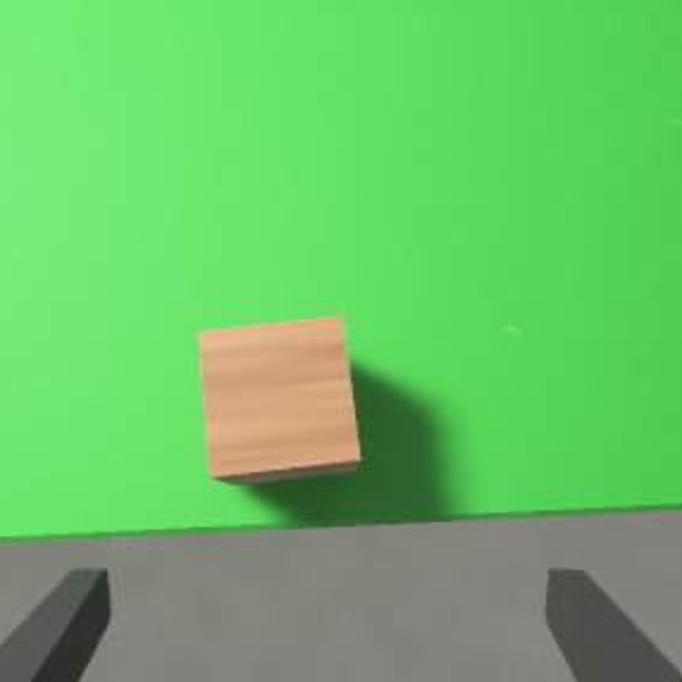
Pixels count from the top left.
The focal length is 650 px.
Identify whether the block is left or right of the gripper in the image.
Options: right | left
left
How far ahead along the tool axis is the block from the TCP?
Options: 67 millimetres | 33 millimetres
67 millimetres
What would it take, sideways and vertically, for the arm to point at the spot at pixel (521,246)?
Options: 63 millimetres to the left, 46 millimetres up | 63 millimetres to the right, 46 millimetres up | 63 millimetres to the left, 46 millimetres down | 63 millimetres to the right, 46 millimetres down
63 millimetres to the right, 46 millimetres up
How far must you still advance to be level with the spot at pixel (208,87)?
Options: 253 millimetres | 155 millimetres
155 millimetres
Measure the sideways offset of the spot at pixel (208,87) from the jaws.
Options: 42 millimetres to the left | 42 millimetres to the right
42 millimetres to the left
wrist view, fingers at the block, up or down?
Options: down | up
up
